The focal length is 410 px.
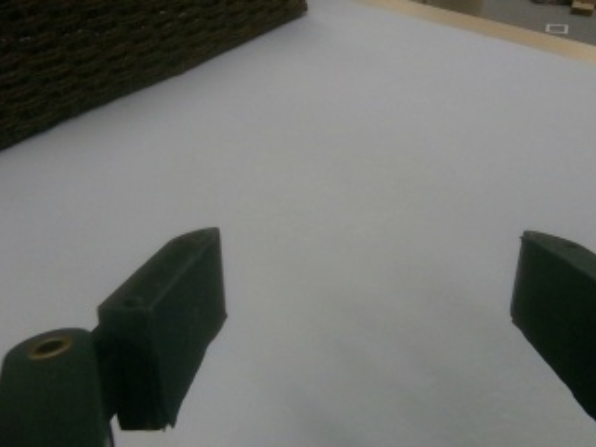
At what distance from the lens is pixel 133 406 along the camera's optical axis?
2.78 inches

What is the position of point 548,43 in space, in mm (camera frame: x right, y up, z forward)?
(274, 197, 419)

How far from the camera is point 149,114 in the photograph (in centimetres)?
35.3

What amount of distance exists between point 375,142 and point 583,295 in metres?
0.239

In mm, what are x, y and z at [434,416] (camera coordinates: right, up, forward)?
(58, -82, 168)

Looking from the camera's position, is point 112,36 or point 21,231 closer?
point 21,231

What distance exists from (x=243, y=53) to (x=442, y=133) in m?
0.230

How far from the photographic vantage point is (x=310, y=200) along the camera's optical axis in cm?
26.4

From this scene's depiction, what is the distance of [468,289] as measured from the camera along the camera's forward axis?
20.7cm

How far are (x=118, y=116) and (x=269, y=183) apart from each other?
163mm

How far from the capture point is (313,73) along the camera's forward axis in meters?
0.379

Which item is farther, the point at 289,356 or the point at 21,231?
the point at 21,231

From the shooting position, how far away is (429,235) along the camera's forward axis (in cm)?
23.5

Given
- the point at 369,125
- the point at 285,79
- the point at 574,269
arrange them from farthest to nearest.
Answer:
the point at 285,79 > the point at 369,125 > the point at 574,269

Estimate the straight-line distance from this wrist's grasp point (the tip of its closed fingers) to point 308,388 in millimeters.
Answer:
99

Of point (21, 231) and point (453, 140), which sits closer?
point (21, 231)

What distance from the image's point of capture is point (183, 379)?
0.255 ft

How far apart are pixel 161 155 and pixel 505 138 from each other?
0.257 metres

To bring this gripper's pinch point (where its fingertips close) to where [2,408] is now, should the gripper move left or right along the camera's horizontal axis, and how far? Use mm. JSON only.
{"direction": "left", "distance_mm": 54}

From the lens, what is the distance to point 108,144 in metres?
0.327

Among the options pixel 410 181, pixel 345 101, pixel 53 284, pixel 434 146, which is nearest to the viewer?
pixel 53 284

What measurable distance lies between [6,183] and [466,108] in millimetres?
350

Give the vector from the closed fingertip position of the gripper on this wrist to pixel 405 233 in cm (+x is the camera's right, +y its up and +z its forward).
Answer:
(4.6, 0.0, 12.6)

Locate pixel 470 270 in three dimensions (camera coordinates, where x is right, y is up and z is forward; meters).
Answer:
(0.095, -0.026, 0.215)

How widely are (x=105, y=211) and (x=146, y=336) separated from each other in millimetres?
232

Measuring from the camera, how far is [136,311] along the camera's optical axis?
0.066 metres

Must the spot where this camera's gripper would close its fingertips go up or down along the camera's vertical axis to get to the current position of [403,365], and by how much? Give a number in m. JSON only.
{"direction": "down", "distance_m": 0.059}
